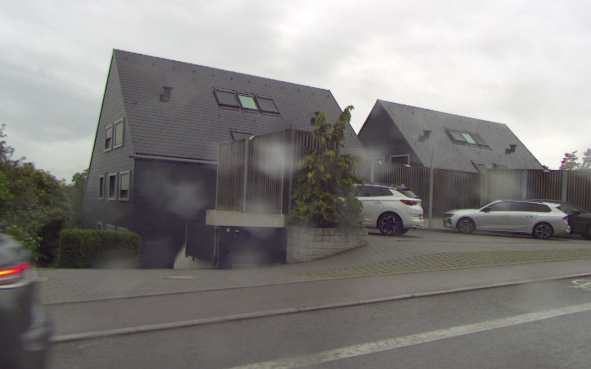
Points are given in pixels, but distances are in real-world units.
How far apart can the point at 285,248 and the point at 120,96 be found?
655 inches

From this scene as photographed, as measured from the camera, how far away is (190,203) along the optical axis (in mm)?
24596

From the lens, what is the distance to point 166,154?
2402 cm

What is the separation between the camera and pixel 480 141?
4254cm

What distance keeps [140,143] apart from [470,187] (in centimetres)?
1617

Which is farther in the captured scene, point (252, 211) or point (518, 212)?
point (518, 212)

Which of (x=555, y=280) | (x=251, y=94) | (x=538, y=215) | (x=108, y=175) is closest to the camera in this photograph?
(x=555, y=280)

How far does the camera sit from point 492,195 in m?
24.9

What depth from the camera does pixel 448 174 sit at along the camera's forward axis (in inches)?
938

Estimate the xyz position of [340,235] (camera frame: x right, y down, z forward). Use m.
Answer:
(1.13, 1.28, 12.84)

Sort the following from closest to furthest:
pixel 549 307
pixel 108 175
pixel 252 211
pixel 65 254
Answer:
1. pixel 65 254
2. pixel 549 307
3. pixel 252 211
4. pixel 108 175

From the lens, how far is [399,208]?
1543 cm

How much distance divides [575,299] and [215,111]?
2355cm

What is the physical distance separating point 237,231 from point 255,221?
192 centimetres

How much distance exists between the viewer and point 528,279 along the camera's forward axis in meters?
9.10

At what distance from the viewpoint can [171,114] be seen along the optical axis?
26.3 meters

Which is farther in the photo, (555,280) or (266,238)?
(266,238)

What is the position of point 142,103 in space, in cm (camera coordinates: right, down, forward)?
(-818, -420, 2590)

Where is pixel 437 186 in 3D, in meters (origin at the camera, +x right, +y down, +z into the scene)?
(6.52, 0.07, 23.36)

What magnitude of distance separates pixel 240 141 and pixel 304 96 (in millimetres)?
19536

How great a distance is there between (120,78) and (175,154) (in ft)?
19.4

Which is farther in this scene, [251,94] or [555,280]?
[251,94]

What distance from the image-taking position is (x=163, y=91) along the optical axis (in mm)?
27405
